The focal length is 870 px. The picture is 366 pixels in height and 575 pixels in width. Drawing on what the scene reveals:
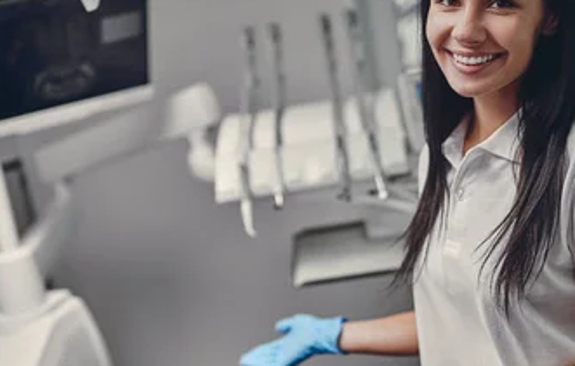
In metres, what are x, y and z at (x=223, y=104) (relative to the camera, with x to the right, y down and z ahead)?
(-0.18, -0.22, 2.38)

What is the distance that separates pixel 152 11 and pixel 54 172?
58cm

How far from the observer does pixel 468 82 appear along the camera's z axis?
1.10 m

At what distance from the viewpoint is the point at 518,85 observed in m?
1.14

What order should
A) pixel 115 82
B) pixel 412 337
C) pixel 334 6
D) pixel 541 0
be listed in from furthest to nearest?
pixel 334 6 > pixel 115 82 > pixel 412 337 > pixel 541 0

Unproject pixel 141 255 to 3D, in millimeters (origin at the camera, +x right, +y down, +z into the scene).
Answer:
(-427, 213, 2527)

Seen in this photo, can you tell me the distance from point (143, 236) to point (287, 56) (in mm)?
676

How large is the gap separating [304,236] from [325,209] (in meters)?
0.14

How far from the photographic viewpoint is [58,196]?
214 cm

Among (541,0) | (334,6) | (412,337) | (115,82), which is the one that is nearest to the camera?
(541,0)

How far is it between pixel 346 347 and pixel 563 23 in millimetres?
649

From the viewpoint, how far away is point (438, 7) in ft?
3.64

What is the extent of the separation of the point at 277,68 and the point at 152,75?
0.37m

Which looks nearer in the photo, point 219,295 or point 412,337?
point 412,337

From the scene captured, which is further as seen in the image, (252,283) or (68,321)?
(252,283)

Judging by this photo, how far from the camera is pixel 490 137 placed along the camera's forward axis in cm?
115

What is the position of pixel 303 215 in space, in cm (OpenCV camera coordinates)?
(4, 9, 239)

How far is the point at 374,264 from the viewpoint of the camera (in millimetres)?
1901

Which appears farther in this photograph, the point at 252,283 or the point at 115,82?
the point at 252,283

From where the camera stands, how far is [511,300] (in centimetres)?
112

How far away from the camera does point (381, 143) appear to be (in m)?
1.78

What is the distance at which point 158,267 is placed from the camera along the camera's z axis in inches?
99.6

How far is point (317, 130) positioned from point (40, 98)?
58 centimetres
